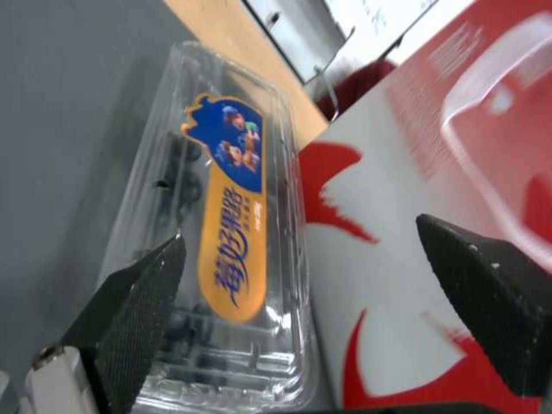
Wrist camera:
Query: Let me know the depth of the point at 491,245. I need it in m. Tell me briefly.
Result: Relative to the camera, the point at 491,245 sits at a depth of 0.088 m.
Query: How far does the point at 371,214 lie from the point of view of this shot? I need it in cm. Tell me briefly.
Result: Relative to the camera, the point at 371,214 sits at a depth of 26.4 cm.
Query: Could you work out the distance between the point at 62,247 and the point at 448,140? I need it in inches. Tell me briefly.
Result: The distance of the point at 62,247 from the point at 448,140 is about 10.7 in.
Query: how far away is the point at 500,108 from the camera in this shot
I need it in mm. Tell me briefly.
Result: Relative to the camera, the point at 500,108 sits at a depth of 213 mm.
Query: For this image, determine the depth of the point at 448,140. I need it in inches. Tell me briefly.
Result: From the viewpoint of this photo, the point at 448,140 is 9.2 in away.
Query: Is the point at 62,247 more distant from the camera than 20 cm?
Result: no
